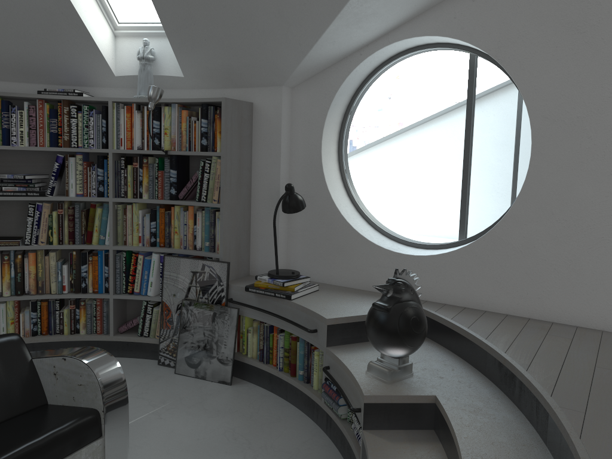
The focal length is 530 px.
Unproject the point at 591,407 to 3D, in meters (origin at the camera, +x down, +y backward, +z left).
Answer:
(0.76, -2.07, -1.12)

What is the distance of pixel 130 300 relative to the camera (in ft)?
14.9

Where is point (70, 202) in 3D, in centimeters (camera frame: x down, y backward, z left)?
(-9, -429, 190)

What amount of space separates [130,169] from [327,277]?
175 cm

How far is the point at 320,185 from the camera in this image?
399 cm

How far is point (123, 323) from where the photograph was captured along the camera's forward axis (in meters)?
4.47

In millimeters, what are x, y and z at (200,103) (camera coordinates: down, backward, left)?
(-835, -4001, 797)

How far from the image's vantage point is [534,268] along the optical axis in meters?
3.24

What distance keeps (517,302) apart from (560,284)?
28cm

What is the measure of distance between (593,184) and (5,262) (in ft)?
13.4

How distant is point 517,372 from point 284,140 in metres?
2.34

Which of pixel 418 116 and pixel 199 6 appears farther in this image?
pixel 418 116

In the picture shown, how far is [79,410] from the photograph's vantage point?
2449 millimetres

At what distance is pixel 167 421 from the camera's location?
10.7 feet

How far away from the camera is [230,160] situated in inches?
154

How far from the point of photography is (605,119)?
2985 millimetres

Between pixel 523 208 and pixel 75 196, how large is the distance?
3.29 metres

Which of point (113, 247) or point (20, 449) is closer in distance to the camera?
point (20, 449)

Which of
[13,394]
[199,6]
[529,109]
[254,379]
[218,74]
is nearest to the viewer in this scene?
[13,394]

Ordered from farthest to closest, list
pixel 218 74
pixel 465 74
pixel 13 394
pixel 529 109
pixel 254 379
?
1. pixel 465 74
2. pixel 218 74
3. pixel 254 379
4. pixel 529 109
5. pixel 13 394

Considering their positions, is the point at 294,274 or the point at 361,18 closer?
the point at 361,18

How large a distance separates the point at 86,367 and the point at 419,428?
160 centimetres

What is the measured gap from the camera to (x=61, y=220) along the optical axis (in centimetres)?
415
